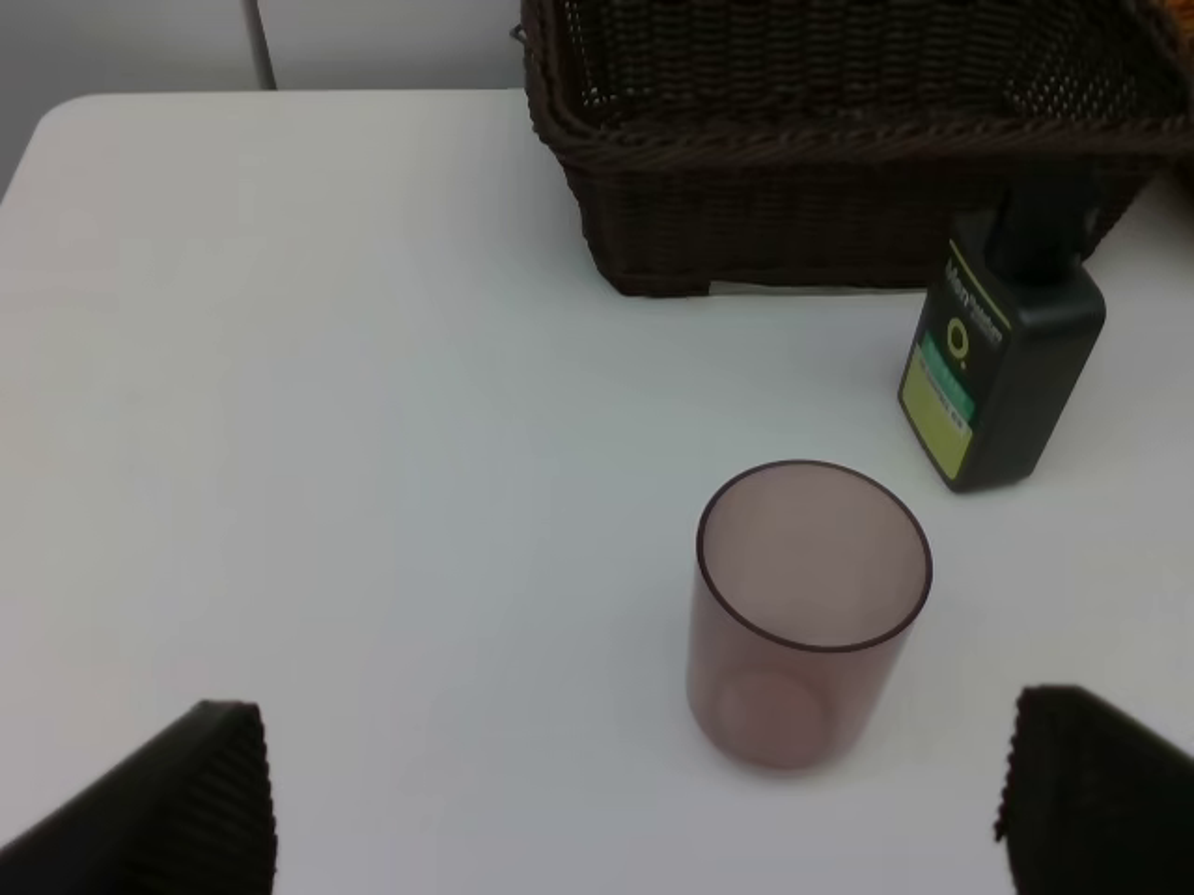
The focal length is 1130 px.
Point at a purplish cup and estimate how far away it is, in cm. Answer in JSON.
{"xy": [812, 618], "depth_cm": 39.6}
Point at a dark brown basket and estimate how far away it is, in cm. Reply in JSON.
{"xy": [840, 151], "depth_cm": 45.5}
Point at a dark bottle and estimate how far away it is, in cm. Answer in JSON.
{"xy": [999, 364], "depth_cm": 40.5}
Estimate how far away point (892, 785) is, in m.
0.379
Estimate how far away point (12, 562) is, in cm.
42.6
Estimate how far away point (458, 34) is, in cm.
64.8
